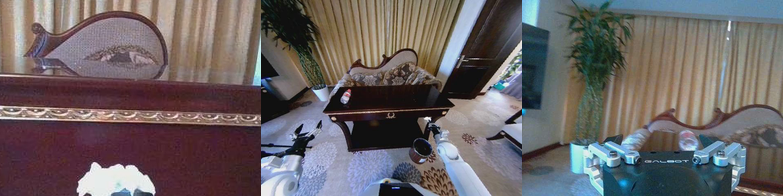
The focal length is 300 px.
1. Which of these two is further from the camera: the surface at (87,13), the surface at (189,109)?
Looks like the surface at (87,13).
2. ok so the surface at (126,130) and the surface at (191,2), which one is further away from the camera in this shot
It would be the surface at (191,2).
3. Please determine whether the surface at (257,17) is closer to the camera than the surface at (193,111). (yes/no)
No.
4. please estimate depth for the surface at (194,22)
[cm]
About 258 centimeters.
